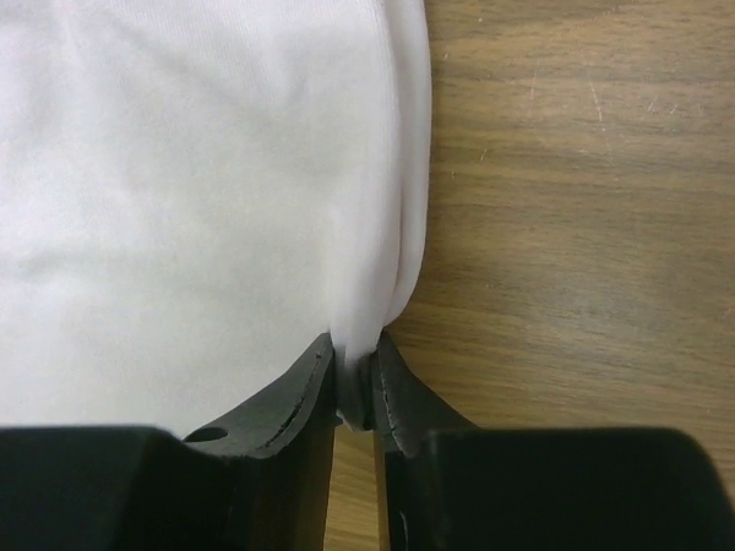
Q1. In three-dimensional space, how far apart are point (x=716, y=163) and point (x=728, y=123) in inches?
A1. 0.4 inches

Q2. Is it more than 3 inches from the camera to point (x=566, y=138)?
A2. yep

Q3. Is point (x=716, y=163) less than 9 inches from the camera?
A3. yep

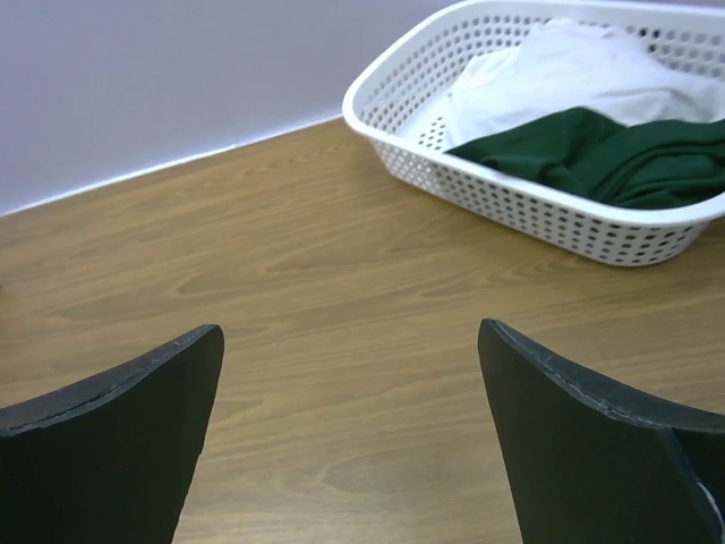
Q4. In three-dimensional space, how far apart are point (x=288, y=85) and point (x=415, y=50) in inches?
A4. 6.9 inches

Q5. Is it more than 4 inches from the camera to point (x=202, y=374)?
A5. yep

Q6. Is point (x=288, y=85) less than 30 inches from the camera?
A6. yep

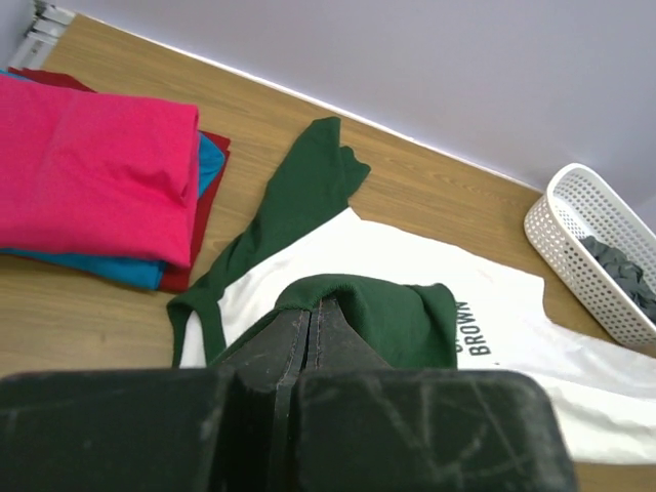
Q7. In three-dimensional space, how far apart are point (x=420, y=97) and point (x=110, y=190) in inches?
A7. 20.1 inches

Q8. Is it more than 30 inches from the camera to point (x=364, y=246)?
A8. nope

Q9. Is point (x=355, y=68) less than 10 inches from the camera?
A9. nope

